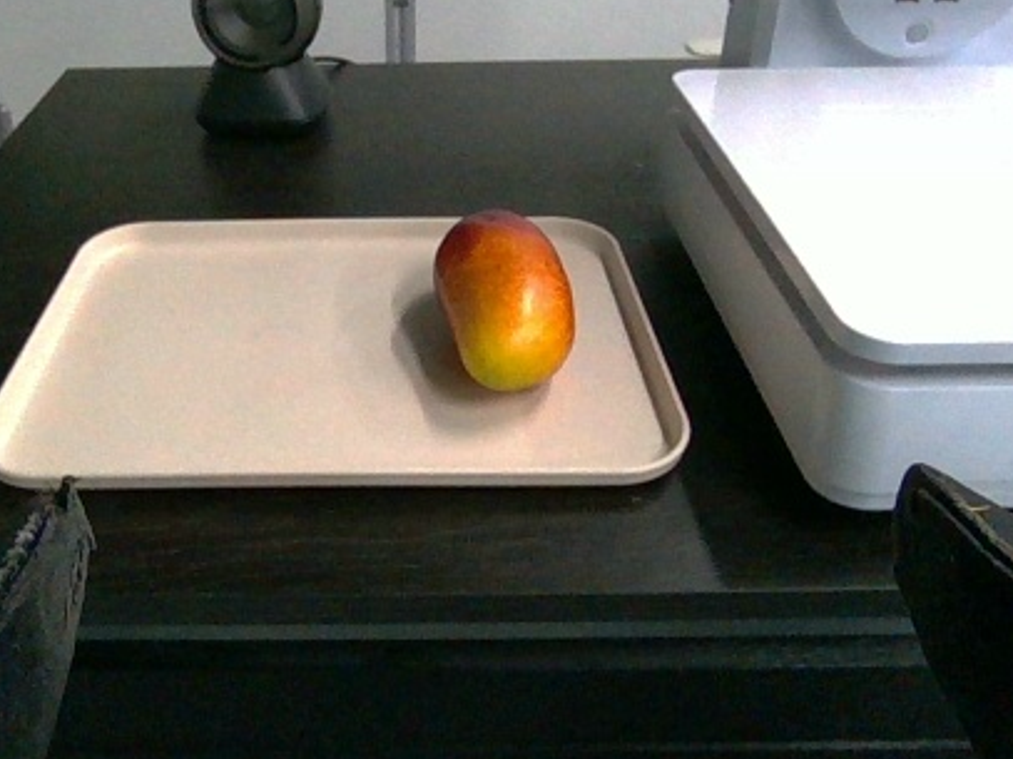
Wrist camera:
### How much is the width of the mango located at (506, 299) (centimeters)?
6.1 centimeters wide.

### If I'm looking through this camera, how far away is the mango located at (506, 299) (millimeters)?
It's 447 millimeters away.

